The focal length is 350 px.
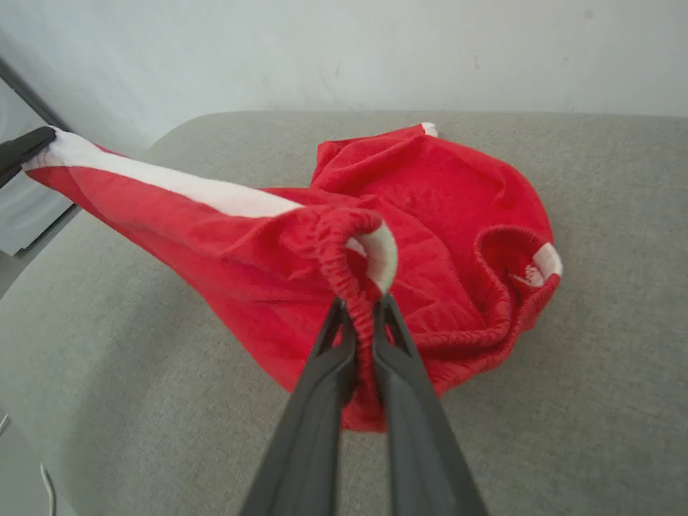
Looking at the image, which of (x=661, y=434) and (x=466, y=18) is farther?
(x=466, y=18)

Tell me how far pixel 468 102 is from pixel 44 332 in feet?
1.917

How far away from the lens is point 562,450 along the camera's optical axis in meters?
0.162

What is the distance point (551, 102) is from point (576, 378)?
1.287 feet

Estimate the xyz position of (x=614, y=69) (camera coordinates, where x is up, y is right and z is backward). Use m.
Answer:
(0.211, 0.301, -0.368)

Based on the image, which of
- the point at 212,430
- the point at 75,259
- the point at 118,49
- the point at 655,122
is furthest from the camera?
the point at 118,49

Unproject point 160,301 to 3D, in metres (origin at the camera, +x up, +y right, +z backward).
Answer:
(-0.038, -0.162, -0.323)

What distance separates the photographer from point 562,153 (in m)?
0.284

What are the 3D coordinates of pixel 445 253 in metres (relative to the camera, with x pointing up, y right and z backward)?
(0.003, 0.065, -0.225)

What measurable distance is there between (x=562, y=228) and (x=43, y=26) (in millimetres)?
1260

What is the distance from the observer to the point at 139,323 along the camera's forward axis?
1.047ft

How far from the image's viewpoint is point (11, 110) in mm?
1397

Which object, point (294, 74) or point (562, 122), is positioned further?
point (294, 74)

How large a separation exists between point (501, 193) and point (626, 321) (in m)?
0.110

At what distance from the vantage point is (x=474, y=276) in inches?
8.31

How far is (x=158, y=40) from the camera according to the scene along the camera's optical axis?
72.0 cm

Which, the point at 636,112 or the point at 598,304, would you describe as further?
the point at 636,112

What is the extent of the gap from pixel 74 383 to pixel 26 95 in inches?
62.95

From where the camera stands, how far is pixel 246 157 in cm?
44.2

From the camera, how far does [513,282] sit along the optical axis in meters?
0.209

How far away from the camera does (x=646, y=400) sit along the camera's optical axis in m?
0.161

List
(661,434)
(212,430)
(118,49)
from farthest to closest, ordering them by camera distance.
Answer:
(118,49) > (212,430) > (661,434)

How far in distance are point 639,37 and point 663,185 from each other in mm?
218
